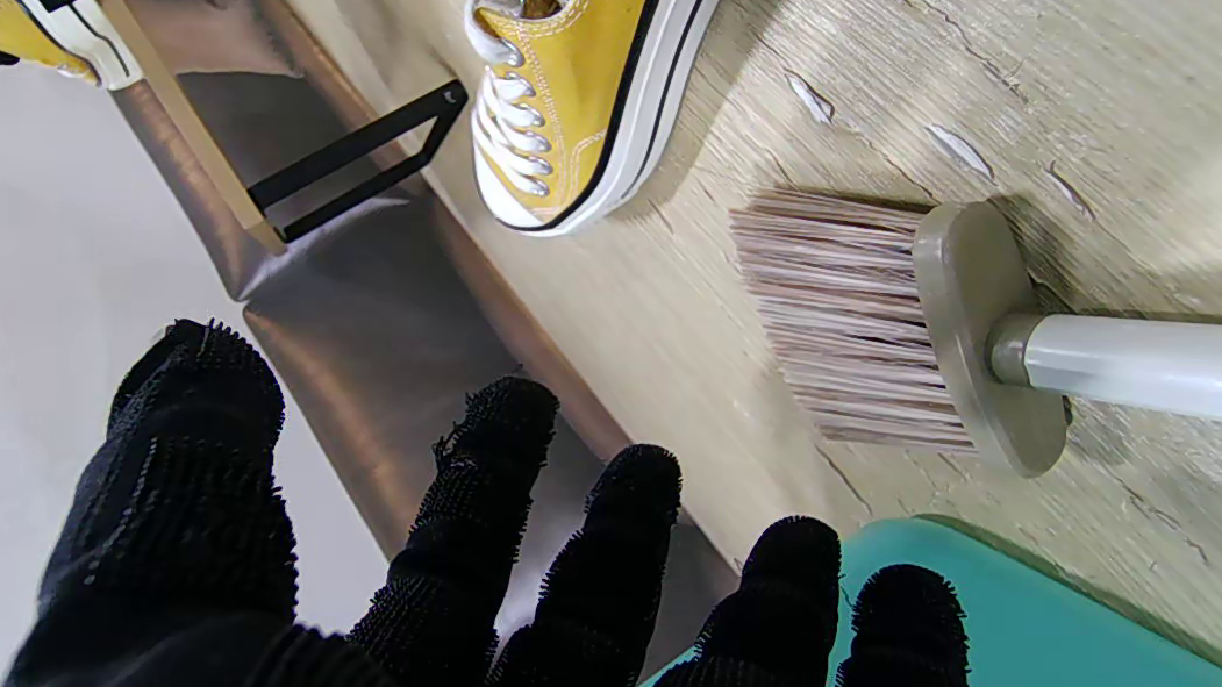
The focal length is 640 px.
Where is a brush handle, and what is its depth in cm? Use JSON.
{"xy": [1184, 369], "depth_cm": 11.4}
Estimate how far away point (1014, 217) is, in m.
0.147
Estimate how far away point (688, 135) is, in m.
0.236
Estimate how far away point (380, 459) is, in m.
0.515
